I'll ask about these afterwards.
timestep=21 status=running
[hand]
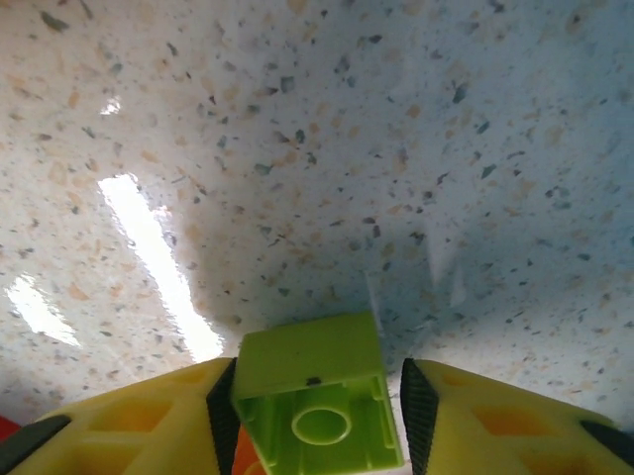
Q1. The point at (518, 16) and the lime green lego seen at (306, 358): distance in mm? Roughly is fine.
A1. 76

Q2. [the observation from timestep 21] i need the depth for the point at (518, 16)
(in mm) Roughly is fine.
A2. 66

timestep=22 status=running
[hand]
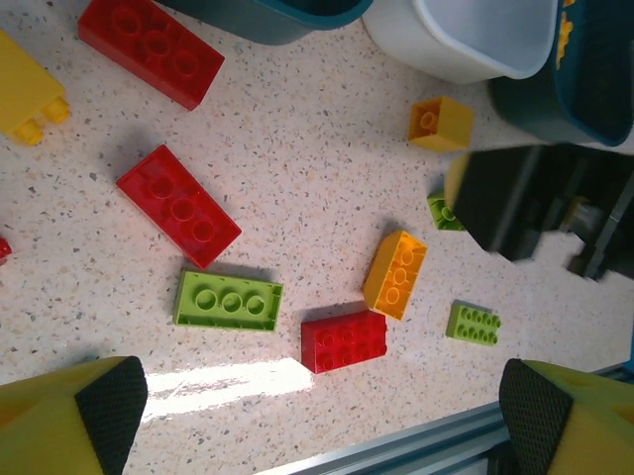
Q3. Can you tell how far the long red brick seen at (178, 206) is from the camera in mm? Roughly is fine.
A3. 206

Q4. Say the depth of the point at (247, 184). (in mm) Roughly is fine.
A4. 249

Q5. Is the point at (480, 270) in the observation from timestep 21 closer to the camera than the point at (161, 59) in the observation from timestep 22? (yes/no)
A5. Yes.

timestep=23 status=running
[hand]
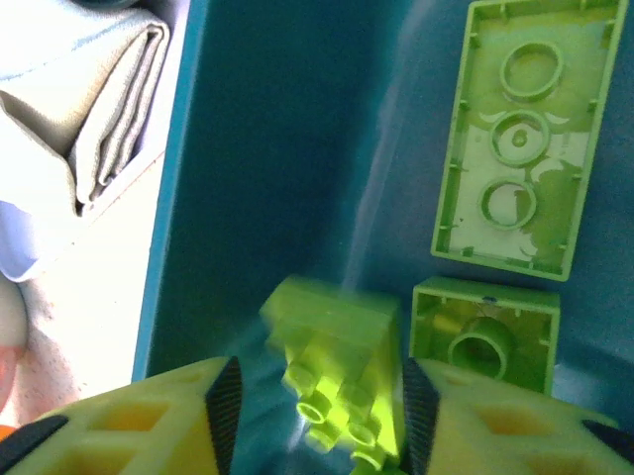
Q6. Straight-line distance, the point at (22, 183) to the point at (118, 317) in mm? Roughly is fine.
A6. 84

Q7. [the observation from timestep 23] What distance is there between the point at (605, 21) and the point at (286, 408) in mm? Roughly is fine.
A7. 144

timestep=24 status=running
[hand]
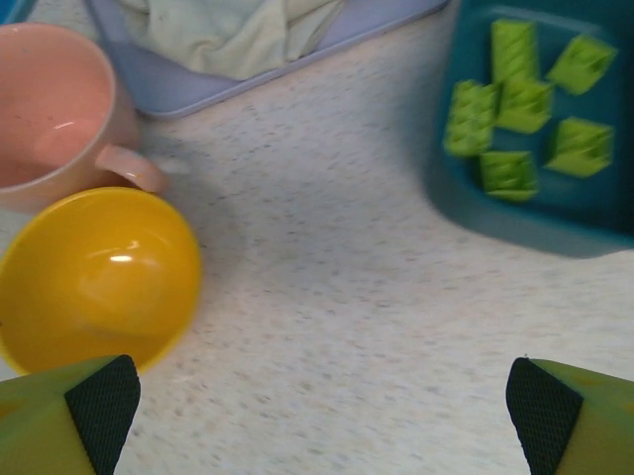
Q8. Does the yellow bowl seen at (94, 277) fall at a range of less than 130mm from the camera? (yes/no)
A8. No.

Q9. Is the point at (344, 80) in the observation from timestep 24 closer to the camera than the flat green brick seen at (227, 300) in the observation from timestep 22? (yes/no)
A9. No.

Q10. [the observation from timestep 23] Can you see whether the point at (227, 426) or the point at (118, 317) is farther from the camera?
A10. point at (118, 317)

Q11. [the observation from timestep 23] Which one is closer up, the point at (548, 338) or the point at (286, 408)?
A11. point at (548, 338)

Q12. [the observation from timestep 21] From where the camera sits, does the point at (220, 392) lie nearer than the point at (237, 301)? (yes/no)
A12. Yes.

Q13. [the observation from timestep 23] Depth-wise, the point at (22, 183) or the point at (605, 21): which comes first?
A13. point at (605, 21)

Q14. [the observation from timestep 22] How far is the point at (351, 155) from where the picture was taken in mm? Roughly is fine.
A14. 290

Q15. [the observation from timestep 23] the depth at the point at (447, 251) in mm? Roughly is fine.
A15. 101

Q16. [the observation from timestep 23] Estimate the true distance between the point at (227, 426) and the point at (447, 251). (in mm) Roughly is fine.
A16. 68

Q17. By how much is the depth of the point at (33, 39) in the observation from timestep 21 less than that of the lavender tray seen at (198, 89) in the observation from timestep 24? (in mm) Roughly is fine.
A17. 242

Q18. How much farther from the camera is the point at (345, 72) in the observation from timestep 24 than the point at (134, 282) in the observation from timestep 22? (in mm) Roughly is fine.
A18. 107

